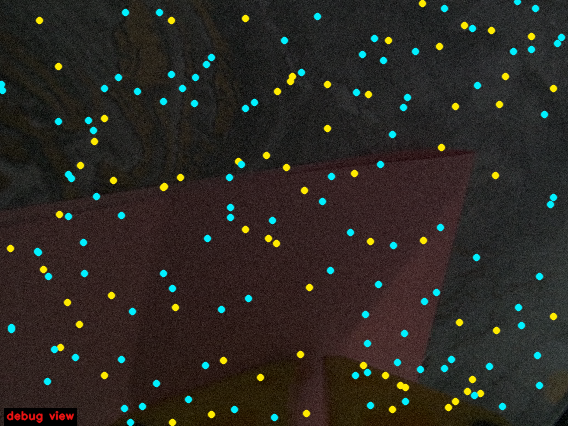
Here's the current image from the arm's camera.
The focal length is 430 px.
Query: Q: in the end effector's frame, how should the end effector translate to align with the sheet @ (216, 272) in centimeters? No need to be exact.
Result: 1 centimeter left and 3 centimeters up, roughly.
